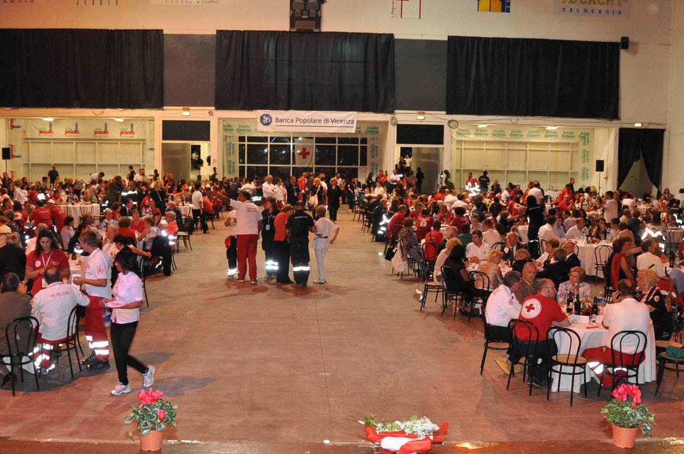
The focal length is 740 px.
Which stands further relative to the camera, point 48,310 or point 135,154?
point 135,154

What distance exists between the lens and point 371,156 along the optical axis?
2920 cm

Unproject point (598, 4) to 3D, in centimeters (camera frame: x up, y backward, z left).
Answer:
(790, -2643, -908)

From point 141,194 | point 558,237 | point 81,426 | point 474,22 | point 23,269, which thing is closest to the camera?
point 81,426

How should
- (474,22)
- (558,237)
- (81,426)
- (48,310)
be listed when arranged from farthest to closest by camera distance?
1. (474,22)
2. (558,237)
3. (48,310)
4. (81,426)

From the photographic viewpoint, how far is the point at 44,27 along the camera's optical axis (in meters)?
25.5

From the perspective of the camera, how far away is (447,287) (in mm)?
10214

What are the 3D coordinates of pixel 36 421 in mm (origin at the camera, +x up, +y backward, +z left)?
(-1645, -6223, 2576)

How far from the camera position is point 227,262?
14435 mm

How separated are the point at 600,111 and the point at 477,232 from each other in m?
17.9

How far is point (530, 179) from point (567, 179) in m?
1.46

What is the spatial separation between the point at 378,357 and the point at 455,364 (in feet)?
2.83

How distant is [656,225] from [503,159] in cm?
1424

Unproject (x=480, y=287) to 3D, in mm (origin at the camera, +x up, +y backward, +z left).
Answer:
(-816, -10086, -1877)

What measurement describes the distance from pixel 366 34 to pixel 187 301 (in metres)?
17.0

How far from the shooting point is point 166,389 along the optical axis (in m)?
7.10

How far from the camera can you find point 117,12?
1003 inches

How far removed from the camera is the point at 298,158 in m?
28.9

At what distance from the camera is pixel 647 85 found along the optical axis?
26.9 metres

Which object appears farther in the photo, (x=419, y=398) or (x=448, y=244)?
(x=448, y=244)

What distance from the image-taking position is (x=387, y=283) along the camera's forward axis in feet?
42.6

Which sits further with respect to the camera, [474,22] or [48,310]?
[474,22]

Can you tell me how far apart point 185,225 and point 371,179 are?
9.44m
